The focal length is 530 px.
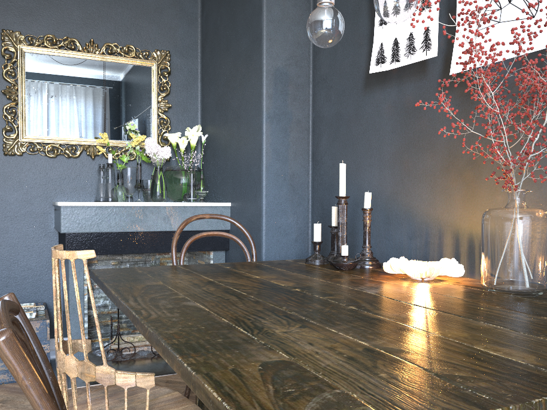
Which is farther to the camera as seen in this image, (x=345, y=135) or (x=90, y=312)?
(x=90, y=312)

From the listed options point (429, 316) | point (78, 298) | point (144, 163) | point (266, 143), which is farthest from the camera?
point (144, 163)

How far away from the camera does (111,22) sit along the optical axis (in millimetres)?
3603

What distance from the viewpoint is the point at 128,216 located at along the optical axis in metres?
3.06

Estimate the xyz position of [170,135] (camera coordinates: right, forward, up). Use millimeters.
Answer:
(-688, 3585, 463)

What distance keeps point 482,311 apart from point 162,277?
101 centimetres

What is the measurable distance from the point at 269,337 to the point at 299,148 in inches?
82.0

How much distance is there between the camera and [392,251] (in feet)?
7.68

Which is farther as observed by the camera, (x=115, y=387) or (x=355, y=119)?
(x=355, y=119)

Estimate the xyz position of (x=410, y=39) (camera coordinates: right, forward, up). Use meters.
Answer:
(0.54, 2.10, 0.65)

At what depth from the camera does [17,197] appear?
11.0 feet

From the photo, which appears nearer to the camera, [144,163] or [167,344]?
[167,344]

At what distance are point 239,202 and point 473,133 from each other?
1.59 meters

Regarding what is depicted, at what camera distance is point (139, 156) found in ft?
12.1

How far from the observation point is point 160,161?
11.8 feet

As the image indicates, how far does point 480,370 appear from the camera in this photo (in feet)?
2.57

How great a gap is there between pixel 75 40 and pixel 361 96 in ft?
6.58

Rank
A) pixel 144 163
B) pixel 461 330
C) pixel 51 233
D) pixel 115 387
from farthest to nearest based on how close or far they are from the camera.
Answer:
pixel 144 163, pixel 51 233, pixel 115 387, pixel 461 330

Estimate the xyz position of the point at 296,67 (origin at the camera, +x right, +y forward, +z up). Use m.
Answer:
(0.13, 2.96, 0.76)

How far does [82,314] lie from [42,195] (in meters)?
0.89

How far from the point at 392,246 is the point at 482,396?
1685mm

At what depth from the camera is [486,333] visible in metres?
1.01

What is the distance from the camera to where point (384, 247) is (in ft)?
7.85
